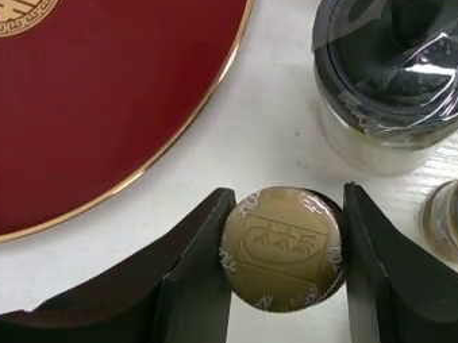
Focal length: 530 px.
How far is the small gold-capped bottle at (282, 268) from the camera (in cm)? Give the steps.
Physical size ≈ 2.8 cm
Opposite edges: (282, 187), (282, 312)
Apparent size = 312 - 187 = 125 px
Distance from the camera = focal length · physical size / apparent size = 530 · 2.8 / 125 = 11.9 cm
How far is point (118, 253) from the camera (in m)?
0.269
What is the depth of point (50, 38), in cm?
29.3
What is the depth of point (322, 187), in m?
0.270
